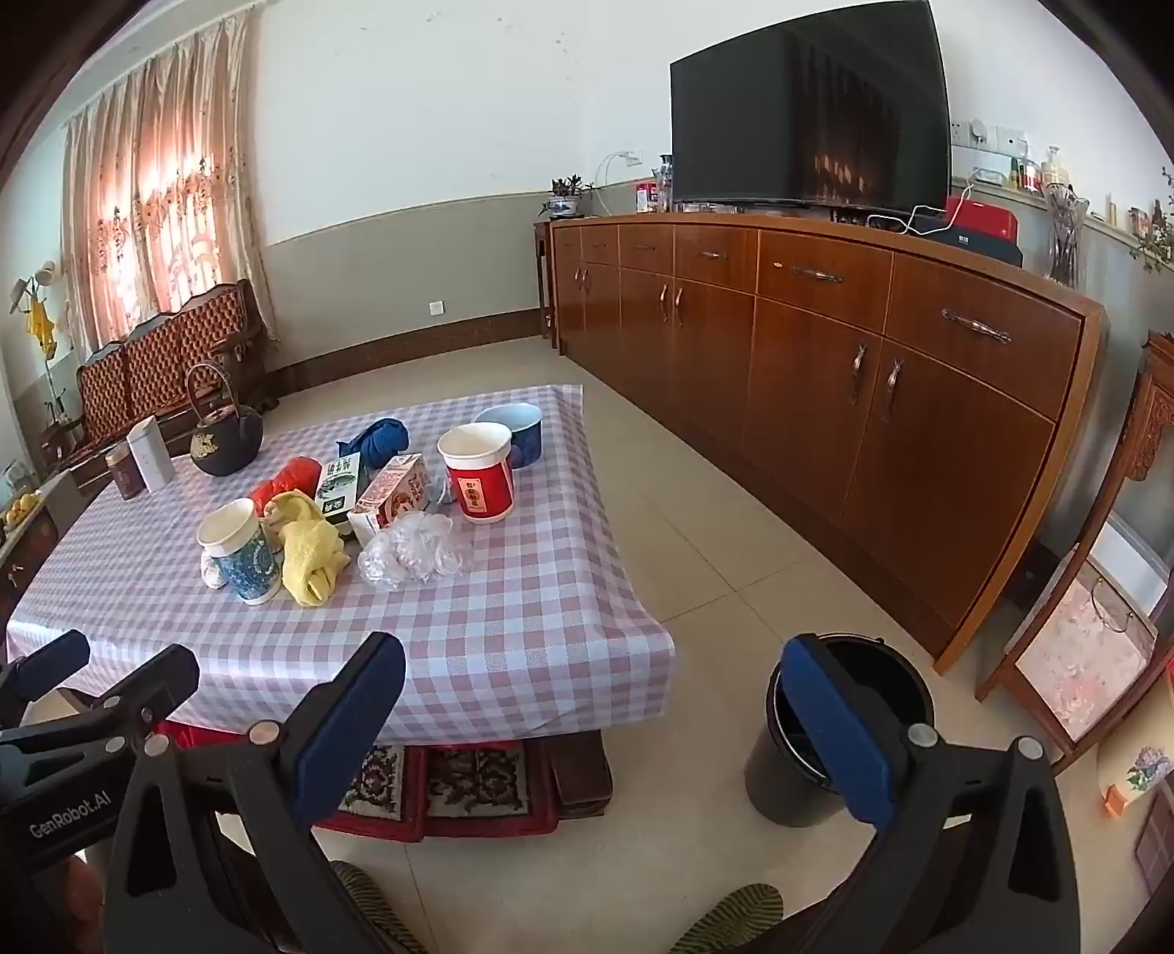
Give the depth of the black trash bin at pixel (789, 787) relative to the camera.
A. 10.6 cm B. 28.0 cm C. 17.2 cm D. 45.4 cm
D

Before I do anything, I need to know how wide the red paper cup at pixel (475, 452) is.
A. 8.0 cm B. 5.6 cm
B

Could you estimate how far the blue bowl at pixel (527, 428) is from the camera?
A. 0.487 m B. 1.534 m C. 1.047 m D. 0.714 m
A

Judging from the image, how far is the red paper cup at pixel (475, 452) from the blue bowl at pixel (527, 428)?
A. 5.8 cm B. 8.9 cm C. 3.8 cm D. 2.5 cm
B

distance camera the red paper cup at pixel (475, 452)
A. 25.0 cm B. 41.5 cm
B

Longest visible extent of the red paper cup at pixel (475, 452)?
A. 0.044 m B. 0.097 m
B

